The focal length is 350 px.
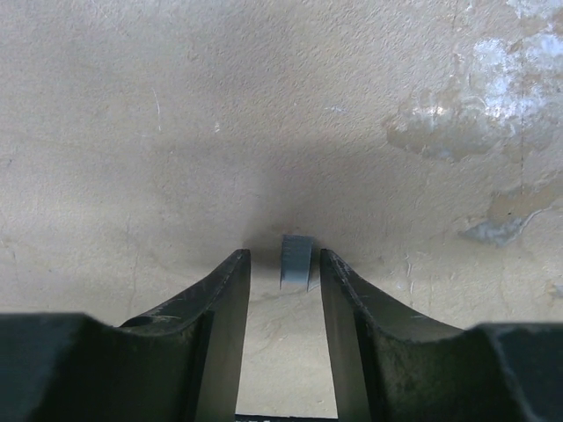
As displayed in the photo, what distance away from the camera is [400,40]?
10.6 cm

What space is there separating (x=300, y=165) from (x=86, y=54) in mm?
82

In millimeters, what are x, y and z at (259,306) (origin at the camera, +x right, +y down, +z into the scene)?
(-14, 44, 170)

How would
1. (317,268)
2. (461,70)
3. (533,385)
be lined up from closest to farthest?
(533,385)
(461,70)
(317,268)

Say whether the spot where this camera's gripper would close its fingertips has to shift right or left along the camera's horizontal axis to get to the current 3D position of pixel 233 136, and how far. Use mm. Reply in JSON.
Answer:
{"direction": "left", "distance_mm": 19}

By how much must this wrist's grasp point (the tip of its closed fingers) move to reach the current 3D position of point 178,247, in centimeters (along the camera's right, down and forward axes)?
(-4.8, -0.4, 0.6)

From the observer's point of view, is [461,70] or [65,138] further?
[65,138]

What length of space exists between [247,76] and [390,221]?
77 mm

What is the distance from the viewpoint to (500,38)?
0.103 metres

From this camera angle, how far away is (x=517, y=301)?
15.5 cm

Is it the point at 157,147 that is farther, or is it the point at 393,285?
the point at 393,285

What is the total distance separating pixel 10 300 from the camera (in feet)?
0.605

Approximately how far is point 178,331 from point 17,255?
155 millimetres

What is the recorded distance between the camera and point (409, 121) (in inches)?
4.64

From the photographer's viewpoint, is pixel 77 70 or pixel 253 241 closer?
pixel 77 70

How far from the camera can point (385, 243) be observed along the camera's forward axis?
144 mm

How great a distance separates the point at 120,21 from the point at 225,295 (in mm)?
93

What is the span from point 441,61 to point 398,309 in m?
0.078

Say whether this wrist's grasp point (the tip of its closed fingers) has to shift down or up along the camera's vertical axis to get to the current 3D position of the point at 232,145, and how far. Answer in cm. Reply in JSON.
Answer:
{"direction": "up", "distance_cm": 4.4}

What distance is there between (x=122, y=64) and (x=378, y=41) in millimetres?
85

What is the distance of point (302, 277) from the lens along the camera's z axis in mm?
155

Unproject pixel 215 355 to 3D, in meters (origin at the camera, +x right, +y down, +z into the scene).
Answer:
(-0.017, 0.032, 0.080)

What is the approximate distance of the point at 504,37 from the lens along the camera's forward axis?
102 millimetres

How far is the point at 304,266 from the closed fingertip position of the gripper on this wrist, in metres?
0.010

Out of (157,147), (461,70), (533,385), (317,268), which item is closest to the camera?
(533,385)

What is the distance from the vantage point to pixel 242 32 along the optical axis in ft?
0.355

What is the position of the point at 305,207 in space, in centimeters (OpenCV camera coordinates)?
(0.7, -0.4, 13.9)
